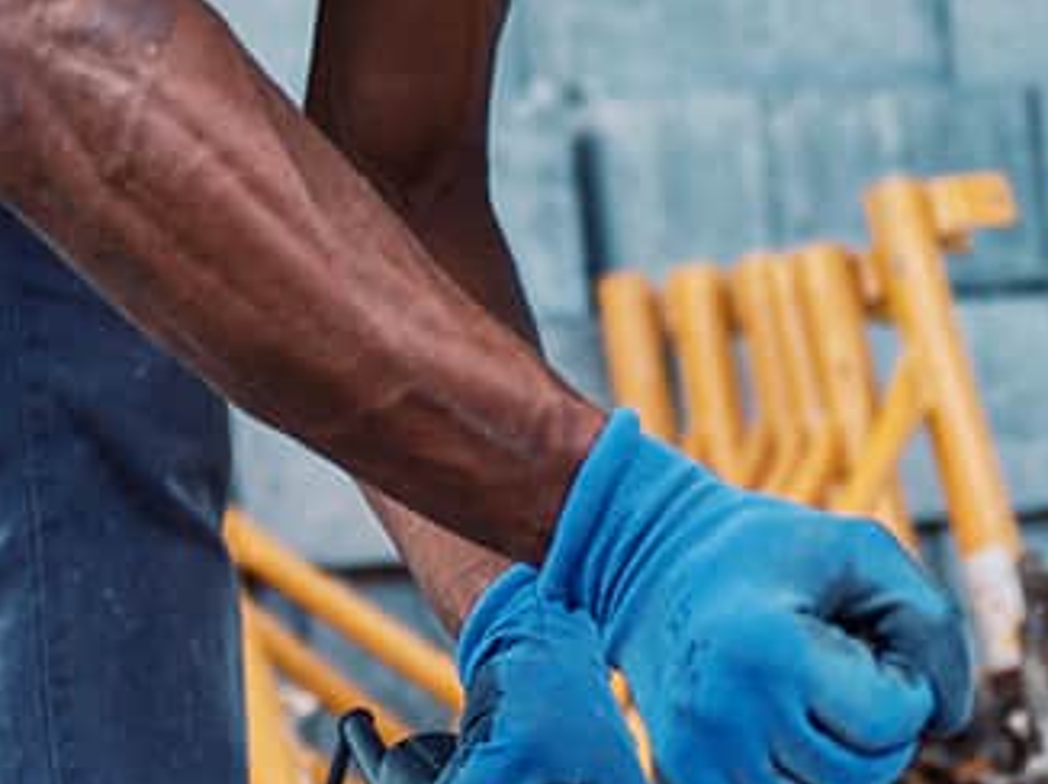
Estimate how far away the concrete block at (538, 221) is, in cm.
409.8
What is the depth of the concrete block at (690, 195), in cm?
421.1
